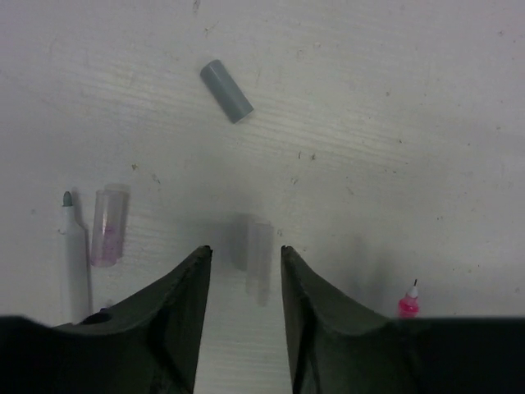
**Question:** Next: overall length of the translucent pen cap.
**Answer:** Around 40 millimetres long.

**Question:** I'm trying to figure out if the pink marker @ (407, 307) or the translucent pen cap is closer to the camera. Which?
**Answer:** It's the pink marker.

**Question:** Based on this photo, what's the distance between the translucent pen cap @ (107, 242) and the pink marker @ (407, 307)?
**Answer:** It's about 150 millimetres.

